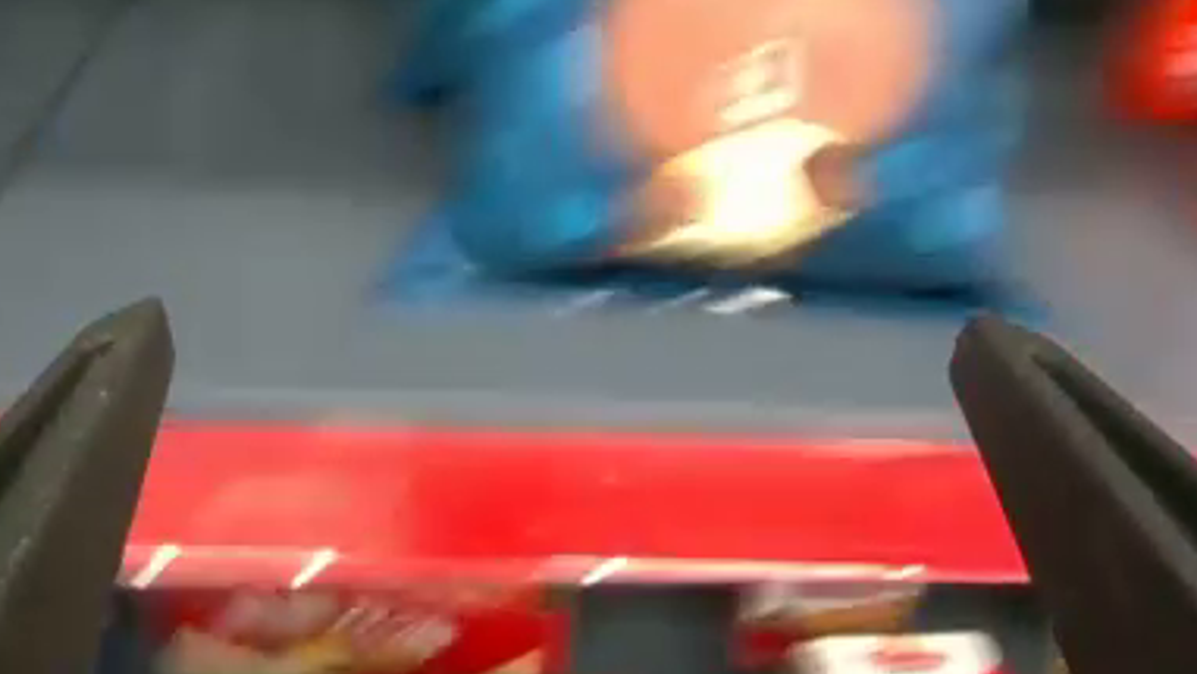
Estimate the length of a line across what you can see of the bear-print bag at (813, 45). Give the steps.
Physical span ≈ 14.6 cm
Endpoints: (473, 30), (1015, 55)
Apparent span = sqrt((1015 - 473)^2 + (55 - 30)^2) = 543 px
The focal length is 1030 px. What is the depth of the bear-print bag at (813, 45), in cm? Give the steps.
Depth = focal length * physical span / apparent span = 1030 * 14.6 / 543 = 27.7 cm
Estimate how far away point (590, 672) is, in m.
0.66
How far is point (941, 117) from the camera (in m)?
0.27
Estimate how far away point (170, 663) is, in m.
0.61
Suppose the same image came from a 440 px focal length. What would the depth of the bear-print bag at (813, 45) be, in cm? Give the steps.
Depth = focal length * physical span / apparent span = 440 * 14.6 / 543 = 11.8 cm
